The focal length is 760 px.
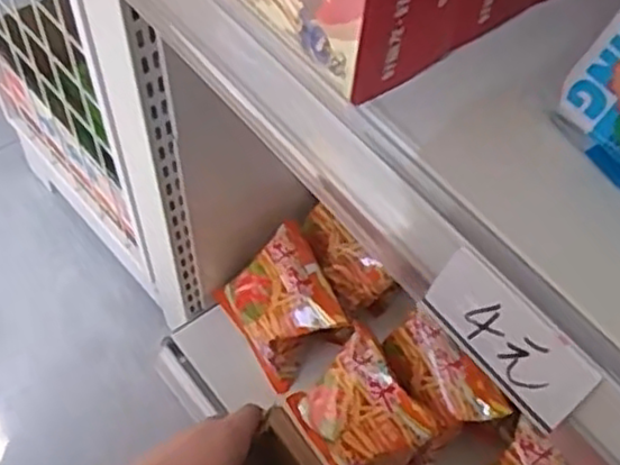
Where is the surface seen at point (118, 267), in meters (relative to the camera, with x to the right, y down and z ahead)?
(-0.261, 0.048, 1.040)

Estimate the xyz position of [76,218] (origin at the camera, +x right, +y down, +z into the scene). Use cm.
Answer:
(-32.6, -2.0, 107.0)

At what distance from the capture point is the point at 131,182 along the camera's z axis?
79.1cm

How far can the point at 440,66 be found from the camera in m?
0.37

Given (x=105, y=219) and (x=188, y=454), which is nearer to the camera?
(x=188, y=454)

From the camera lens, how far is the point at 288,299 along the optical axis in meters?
0.78

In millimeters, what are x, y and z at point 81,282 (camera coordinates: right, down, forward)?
(-310, 68, 1036)

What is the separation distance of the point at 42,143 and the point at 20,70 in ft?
0.42

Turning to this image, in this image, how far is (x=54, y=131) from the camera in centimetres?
91.9

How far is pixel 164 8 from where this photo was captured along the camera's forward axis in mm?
444

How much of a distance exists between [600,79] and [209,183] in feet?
1.80

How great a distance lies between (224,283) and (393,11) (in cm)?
59.7

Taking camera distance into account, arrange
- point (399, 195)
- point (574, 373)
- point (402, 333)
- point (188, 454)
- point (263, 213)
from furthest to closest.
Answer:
point (263, 213), point (402, 333), point (188, 454), point (399, 195), point (574, 373)

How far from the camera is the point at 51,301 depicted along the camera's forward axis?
1.02 metres

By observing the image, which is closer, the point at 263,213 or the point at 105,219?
the point at 263,213

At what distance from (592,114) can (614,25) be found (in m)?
0.04

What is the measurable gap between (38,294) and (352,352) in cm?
50.4

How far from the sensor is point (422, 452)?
73.6 cm

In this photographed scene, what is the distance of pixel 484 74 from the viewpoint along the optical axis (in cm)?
36.1

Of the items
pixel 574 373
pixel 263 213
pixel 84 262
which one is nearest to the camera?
pixel 574 373

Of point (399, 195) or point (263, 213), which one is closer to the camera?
point (399, 195)

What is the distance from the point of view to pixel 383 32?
0.32 meters

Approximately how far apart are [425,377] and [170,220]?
28.7cm
